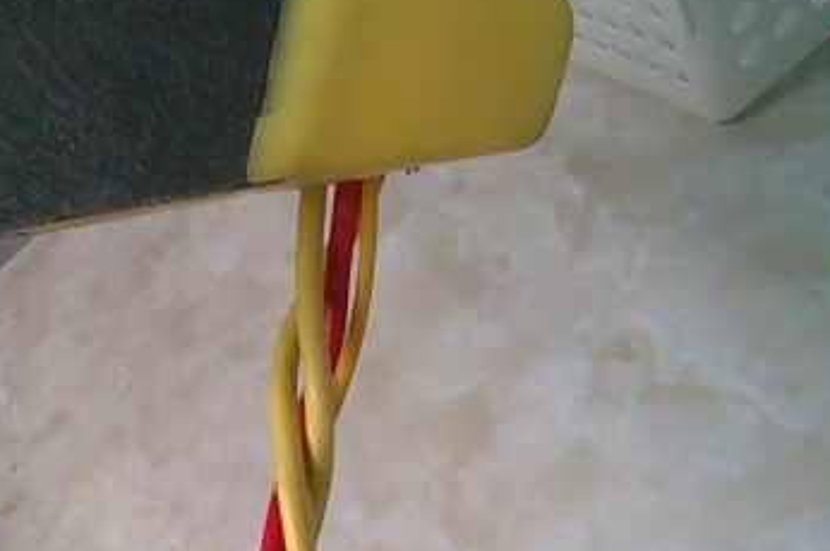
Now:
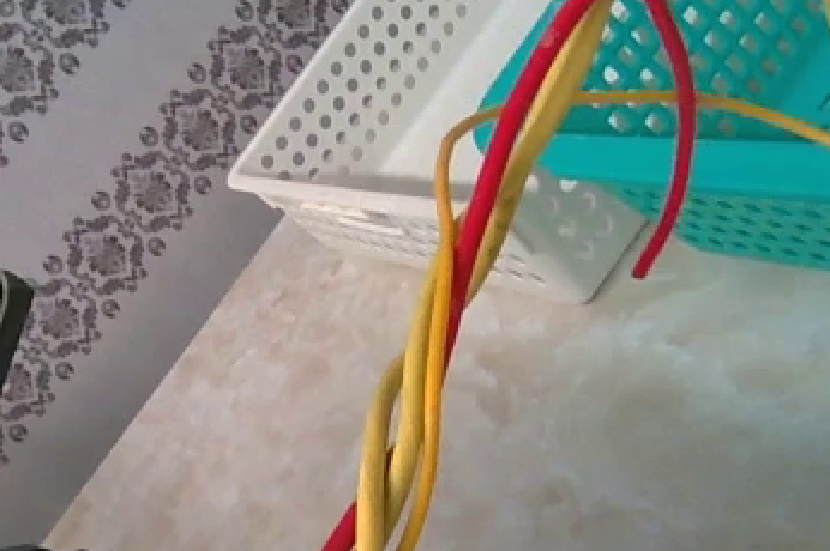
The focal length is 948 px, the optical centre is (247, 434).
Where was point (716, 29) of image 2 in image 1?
out of view
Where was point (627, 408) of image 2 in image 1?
[749, 264]
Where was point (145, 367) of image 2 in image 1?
hidden
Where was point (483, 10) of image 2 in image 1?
out of view
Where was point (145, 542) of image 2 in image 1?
[116, 294]
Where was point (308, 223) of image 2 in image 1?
out of view
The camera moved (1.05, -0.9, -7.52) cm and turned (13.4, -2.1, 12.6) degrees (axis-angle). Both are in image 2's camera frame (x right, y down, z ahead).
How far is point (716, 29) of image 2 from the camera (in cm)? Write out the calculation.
In image 1: out of view, so can't triangulate
Estimated depth ≈ 37.9 cm
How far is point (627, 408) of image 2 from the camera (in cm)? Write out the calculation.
In image 1: (749, 264)
Lens distortion: small
Corrected for the turn = (749, 264) rotated by (-13.4, 2.1, -12.6) degrees = (755, 377)
Parallax in x = 755 - 627 = 128 px
Pixels from centre = 755 - 247 = 508 px
Depth = (focal length × move right - pixels from centre × move ahead) / parallax = (948 × 1.05 - 508 × (-7.52)) / 128 = (995.4 - (-3820.16)) / 128 = 4815.56 / 128 = 37.6 cm
